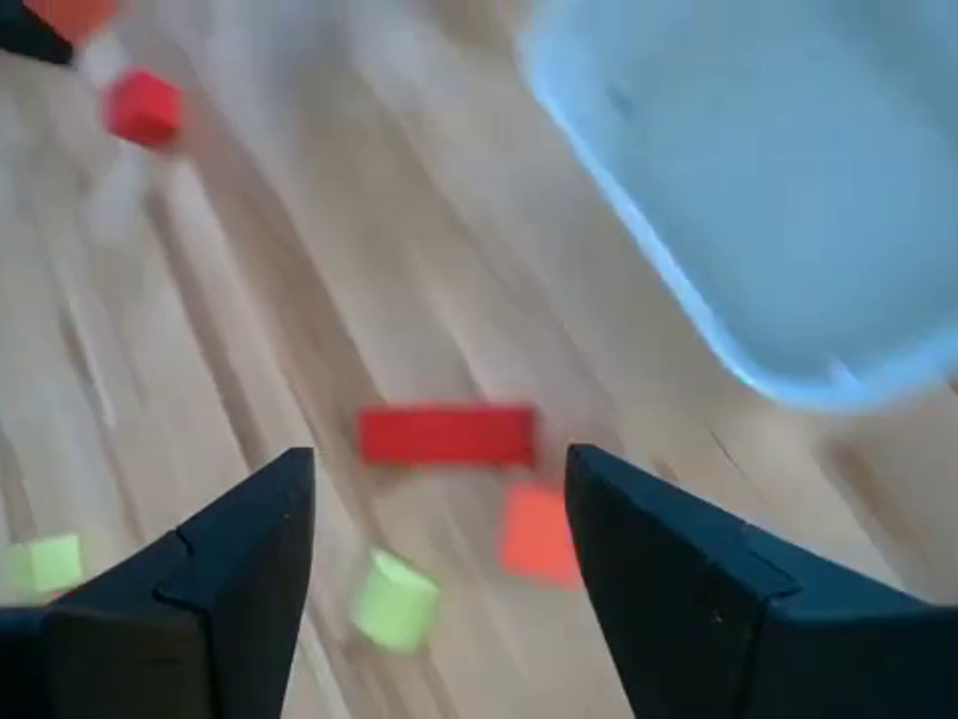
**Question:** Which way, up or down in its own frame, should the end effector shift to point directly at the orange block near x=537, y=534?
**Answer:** down

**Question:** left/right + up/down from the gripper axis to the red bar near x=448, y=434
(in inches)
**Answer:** right 0.6 inches, then down 2.6 inches

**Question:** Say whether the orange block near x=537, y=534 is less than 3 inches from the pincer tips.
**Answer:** no

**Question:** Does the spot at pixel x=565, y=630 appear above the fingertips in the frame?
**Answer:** no

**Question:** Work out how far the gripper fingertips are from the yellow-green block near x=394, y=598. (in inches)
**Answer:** 7.2 inches

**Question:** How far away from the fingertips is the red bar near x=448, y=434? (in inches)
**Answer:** 6.3 inches

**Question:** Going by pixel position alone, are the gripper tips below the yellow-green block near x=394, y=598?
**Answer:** no

